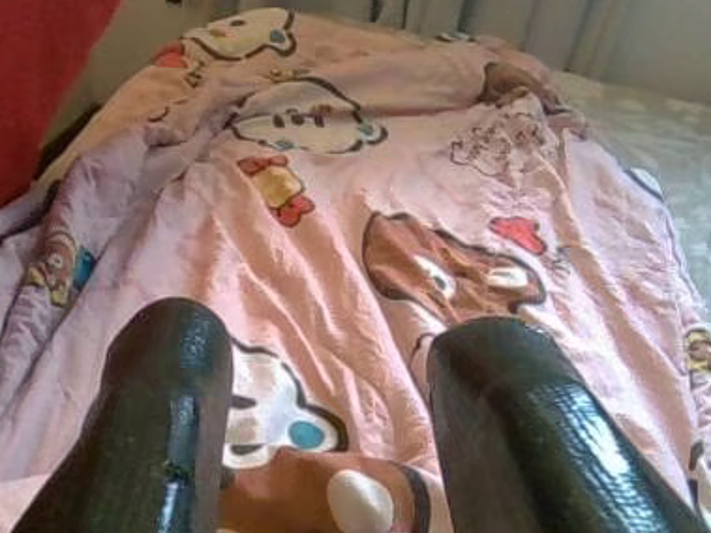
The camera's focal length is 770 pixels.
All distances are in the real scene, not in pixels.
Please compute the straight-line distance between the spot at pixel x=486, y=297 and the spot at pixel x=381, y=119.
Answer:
Straight line: 376 millimetres.
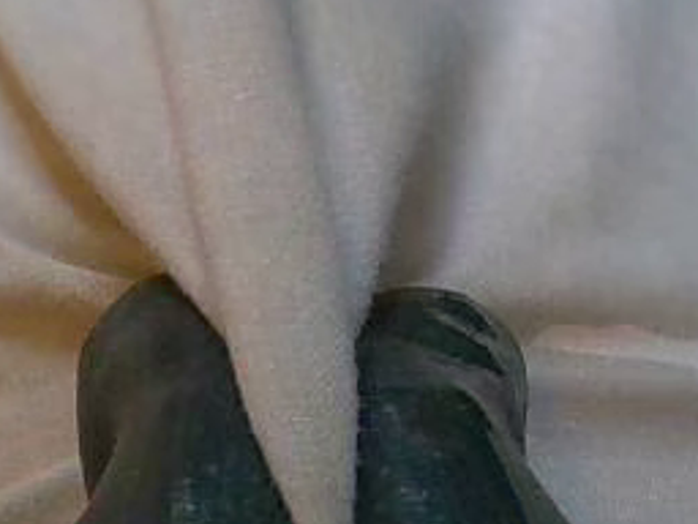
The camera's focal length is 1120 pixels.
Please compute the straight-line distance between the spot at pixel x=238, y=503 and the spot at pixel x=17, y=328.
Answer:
Straight line: 61 millimetres.
